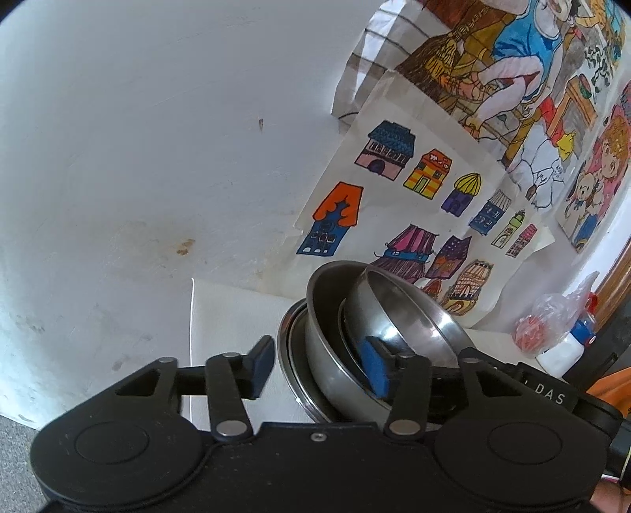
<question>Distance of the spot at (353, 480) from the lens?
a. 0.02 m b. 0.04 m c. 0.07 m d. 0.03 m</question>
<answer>b. 0.04 m</answer>
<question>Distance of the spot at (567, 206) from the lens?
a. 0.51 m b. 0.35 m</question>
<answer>b. 0.35 m</answer>
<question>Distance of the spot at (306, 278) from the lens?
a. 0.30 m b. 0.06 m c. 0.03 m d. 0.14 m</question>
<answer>a. 0.30 m</answer>
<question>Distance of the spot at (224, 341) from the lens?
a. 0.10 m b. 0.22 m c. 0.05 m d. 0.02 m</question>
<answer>b. 0.22 m</answer>
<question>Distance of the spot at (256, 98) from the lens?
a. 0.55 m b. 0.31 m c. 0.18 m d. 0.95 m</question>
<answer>c. 0.18 m</answer>
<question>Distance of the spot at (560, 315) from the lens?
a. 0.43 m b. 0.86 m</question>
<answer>a. 0.43 m</answer>
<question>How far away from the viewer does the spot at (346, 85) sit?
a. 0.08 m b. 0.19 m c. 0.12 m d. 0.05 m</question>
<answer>b. 0.19 m</answer>
